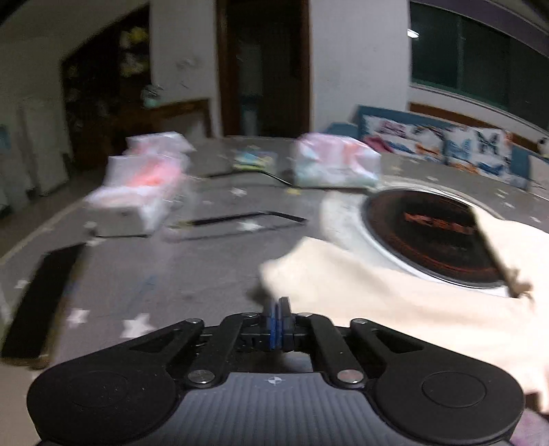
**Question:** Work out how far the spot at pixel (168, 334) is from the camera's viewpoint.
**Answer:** About 8.4 centimetres

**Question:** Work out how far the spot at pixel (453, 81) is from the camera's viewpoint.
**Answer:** About 172.2 centimetres

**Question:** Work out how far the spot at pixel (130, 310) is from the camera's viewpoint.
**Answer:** About 16.5 centimetres

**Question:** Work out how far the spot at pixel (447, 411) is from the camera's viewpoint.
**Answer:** About 3.8 centimetres

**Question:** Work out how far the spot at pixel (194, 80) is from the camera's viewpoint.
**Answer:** About 197.6 centimetres

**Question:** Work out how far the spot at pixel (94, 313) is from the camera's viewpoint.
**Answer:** About 15.8 centimetres

